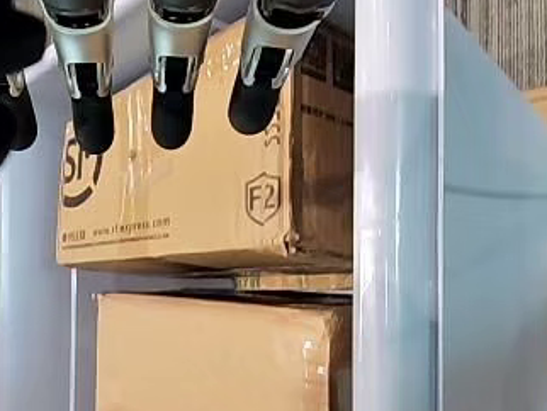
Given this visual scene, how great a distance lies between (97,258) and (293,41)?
0.280 meters

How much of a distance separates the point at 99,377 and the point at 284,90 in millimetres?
300

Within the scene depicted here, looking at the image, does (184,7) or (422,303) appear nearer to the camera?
(184,7)

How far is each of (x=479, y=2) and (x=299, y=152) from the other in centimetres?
40.1

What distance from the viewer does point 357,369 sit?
0.178 m

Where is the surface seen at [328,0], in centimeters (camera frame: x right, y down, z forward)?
(1.0, -4.2, 11.7)

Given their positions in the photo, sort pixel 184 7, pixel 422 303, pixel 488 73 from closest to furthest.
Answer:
pixel 184 7, pixel 422 303, pixel 488 73

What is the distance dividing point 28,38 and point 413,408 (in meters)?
0.157

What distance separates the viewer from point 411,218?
17.6 cm

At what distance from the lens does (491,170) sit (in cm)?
29.8

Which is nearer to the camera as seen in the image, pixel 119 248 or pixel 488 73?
pixel 488 73

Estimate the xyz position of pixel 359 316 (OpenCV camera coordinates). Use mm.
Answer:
(26, 36, 178)

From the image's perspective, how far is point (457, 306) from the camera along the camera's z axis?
264 millimetres

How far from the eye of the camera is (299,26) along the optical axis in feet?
0.423

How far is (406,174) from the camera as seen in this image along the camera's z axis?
0.176 m

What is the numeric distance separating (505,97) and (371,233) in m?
0.180

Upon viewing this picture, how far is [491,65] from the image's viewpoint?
0.308 m

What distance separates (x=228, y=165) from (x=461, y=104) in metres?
0.108

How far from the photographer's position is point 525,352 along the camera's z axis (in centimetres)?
33.3

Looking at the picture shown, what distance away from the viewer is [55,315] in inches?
18.11

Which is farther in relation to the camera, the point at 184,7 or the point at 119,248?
the point at 119,248

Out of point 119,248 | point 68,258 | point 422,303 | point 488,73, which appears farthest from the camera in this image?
point 68,258

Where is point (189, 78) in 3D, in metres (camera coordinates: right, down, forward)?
(-0.024, -0.036, 0.153)
